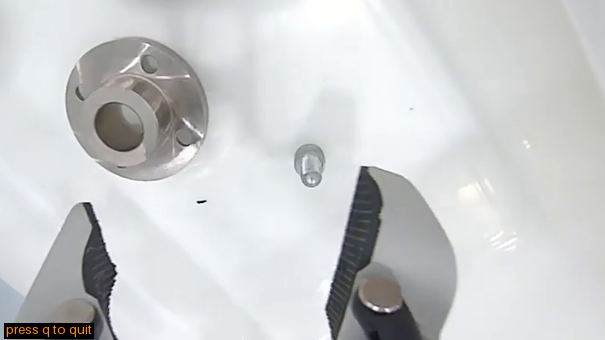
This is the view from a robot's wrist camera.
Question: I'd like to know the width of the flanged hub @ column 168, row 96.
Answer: About 2.2 inches

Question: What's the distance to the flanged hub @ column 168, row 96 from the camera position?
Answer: About 6.1 inches

